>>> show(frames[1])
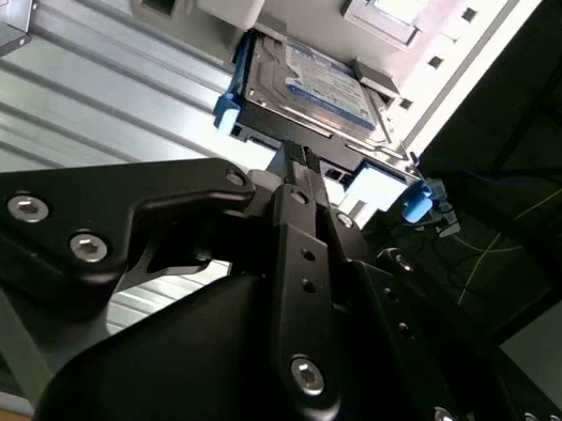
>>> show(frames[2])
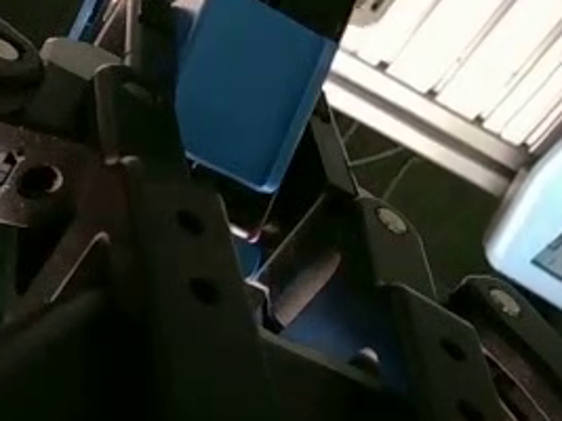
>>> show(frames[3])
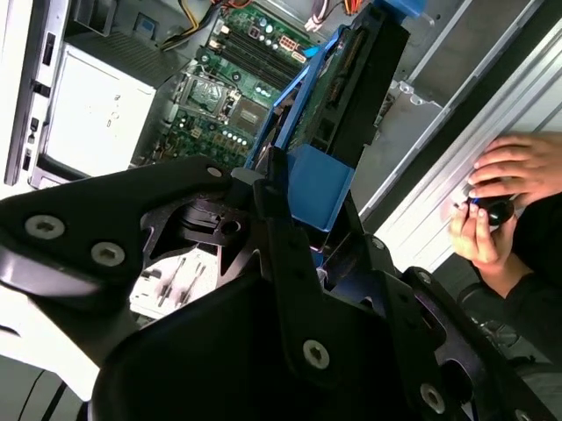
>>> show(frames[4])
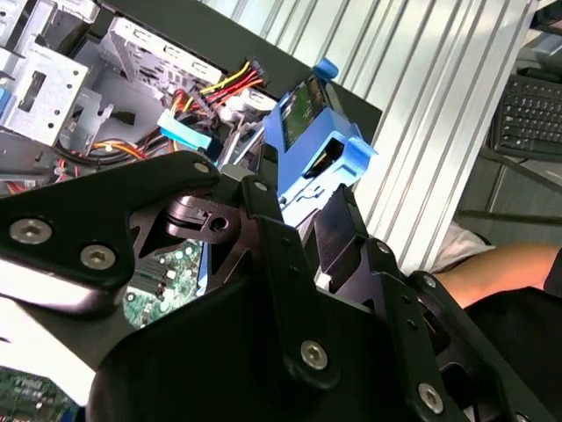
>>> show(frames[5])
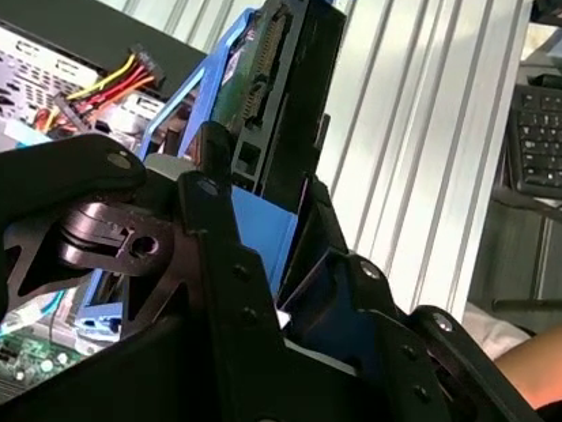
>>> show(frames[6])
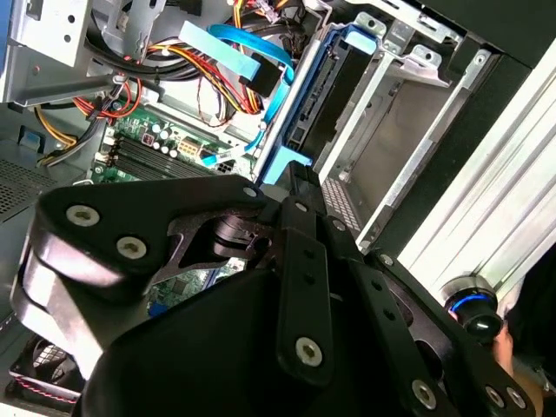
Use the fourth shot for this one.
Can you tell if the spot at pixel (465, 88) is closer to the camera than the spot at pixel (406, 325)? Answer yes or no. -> No.
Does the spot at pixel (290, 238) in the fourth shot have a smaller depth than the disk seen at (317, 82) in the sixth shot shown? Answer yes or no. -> Yes.
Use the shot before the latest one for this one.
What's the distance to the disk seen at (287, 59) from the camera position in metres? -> Roughly 0.17 metres.
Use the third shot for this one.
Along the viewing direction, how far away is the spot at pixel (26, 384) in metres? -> Roughly 1.13 metres.
